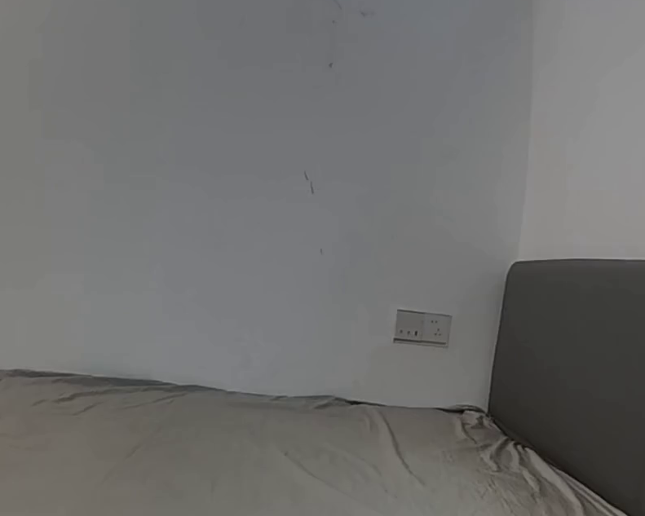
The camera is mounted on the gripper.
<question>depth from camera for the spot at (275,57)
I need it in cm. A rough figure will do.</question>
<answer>About 141 cm.</answer>
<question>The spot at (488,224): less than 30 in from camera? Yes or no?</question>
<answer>No</answer>
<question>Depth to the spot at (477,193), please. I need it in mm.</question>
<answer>Roughly 1439 mm from the viewpoint.</answer>
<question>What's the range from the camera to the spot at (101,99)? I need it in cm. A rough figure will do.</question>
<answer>Around 136 cm.</answer>
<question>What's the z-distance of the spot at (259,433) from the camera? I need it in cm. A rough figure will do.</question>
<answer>Depth: 101 cm.</answer>
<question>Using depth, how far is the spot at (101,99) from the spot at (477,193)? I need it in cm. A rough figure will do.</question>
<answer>Roughly 122 cm.</answer>
